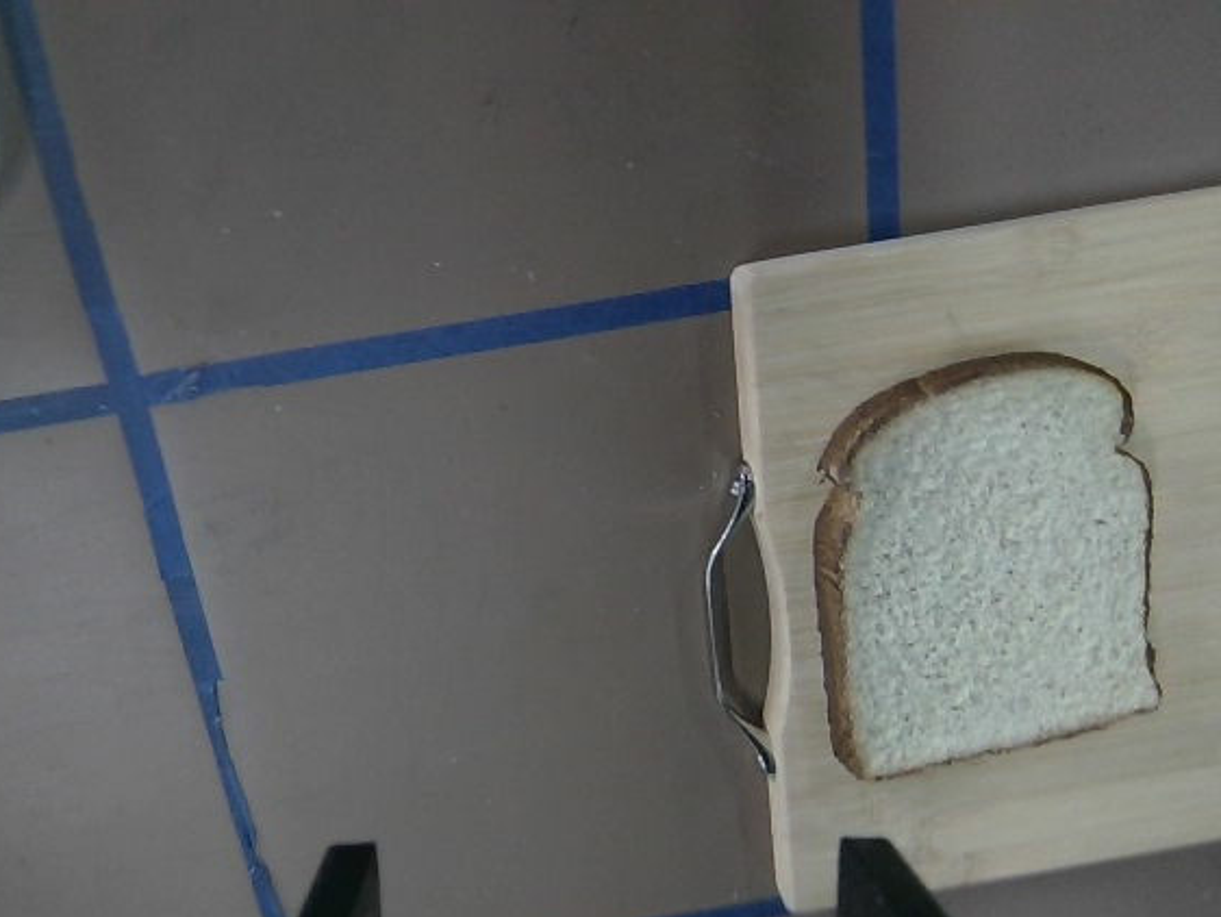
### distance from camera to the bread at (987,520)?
around 32.5 centimetres

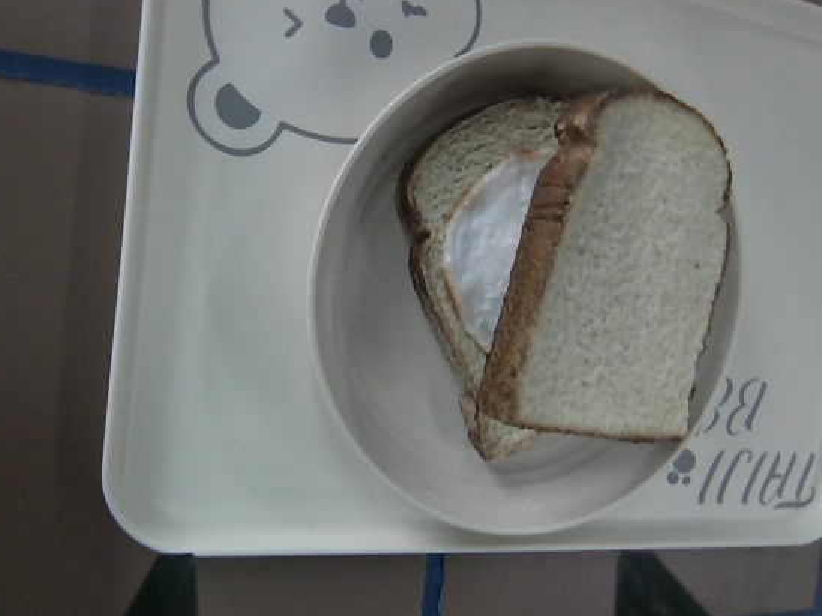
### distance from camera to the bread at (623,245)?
around 24.2 centimetres

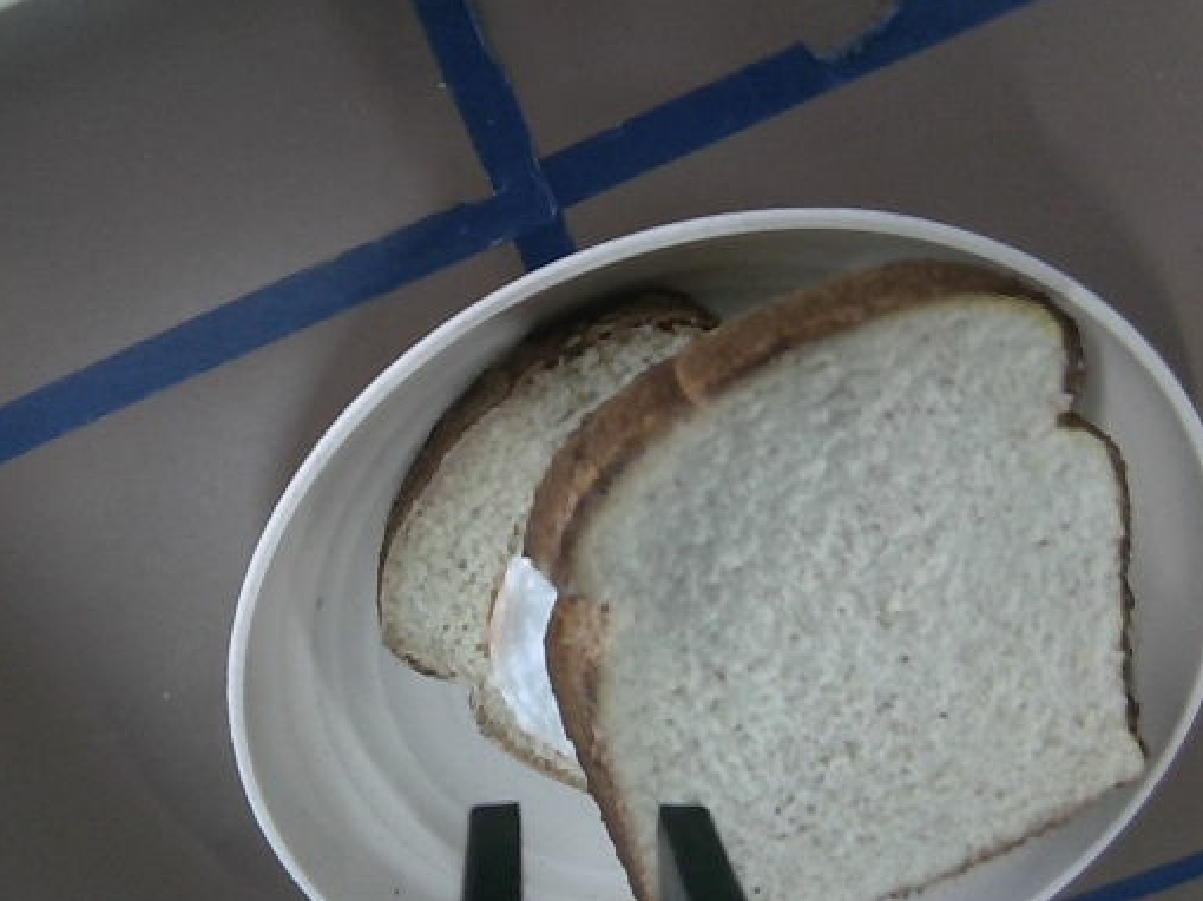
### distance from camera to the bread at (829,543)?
around 18.2 centimetres

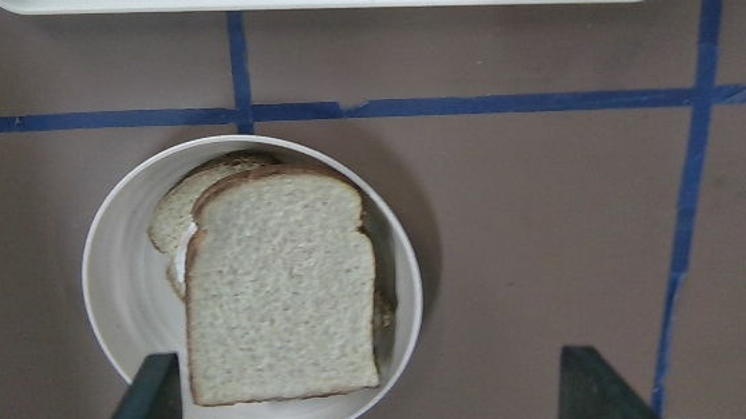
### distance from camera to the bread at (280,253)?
around 33.2 centimetres

